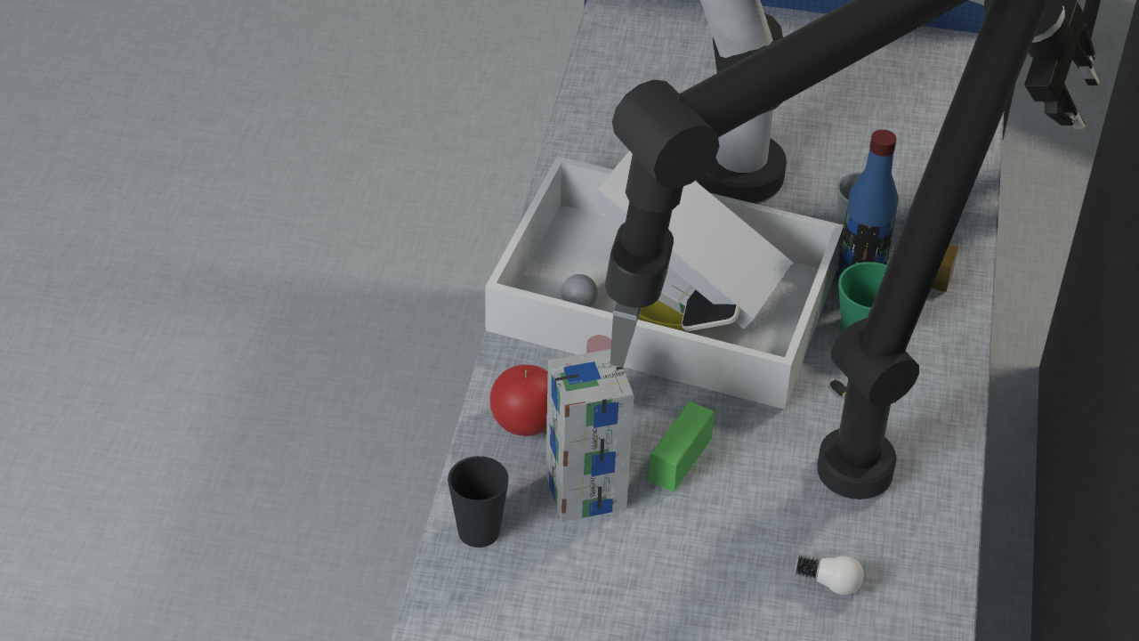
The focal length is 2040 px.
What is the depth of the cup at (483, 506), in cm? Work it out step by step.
Real span ≈ 9.8 cm
Edges: (473, 457), (491, 543)
Span in the image = sqrt((491 - 473)^2 + (543 - 457)^2) = 88 px
Distance = focal length * real span / span in the image = 2040 * 9.8 / 88 = 227.2 cm
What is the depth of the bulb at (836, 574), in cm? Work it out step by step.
Real span ≈ 7.6 cm
Edges: (794, 573), (863, 575)
Span in the image = sqrt((863 - 794)^2 + (575 - 573)^2) = 69 px
Distance = focal length * real span / span in the image = 2040 * 7.6 / 69 = 224.7 cm
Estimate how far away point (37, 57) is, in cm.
396.5
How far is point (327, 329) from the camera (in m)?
3.452
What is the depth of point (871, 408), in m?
2.244
